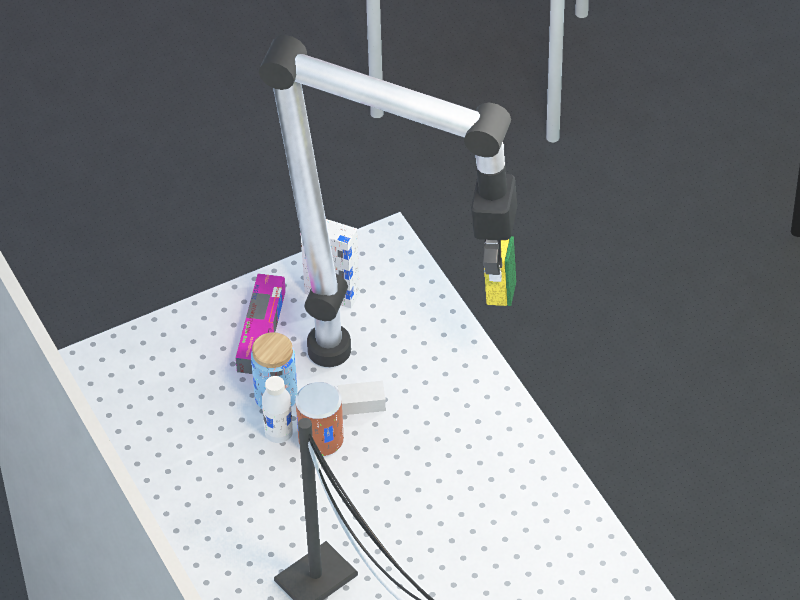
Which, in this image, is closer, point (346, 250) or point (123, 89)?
point (346, 250)

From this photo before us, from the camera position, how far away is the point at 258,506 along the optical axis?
14.753 ft

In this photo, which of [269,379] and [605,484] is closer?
[269,379]

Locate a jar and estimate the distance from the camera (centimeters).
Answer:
[273,362], 451.6 centimeters

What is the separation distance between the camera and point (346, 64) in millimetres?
6097

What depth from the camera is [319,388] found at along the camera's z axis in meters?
4.509

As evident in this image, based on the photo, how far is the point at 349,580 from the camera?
4397mm

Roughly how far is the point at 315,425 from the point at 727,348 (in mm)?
1340

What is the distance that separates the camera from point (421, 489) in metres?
4.513

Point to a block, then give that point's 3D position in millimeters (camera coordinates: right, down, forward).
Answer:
(362,397), at (-61, 159, 4595)

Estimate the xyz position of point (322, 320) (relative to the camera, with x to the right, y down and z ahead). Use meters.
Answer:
(-0.126, 0.033, 4.589)

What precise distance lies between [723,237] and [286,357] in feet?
4.966

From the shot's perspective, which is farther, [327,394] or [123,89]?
[123,89]

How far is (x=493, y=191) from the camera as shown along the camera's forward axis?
424.7 cm

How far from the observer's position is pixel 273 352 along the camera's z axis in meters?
4.529

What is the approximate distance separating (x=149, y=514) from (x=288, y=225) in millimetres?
1996

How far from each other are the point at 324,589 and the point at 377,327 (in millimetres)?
544

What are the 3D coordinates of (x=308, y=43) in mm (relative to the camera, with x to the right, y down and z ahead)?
(-200, -560, 6140)

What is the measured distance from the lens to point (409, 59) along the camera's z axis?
6103mm
